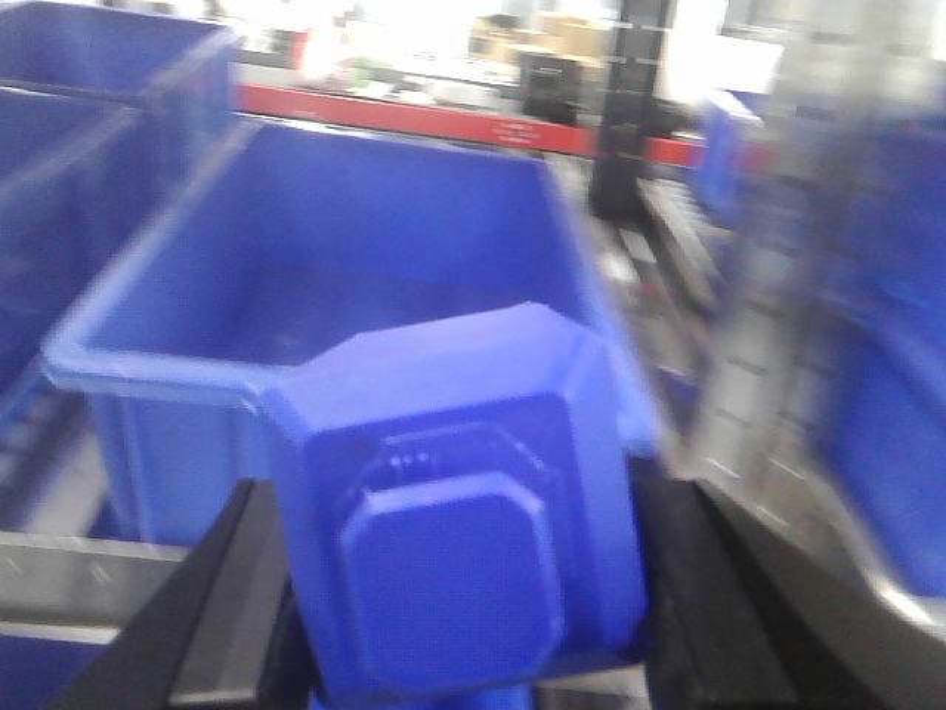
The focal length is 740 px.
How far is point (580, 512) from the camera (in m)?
0.086
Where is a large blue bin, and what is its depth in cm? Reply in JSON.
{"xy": [306, 240], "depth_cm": 87.6}
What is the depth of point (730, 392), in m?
0.594
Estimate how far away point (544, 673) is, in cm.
9.1
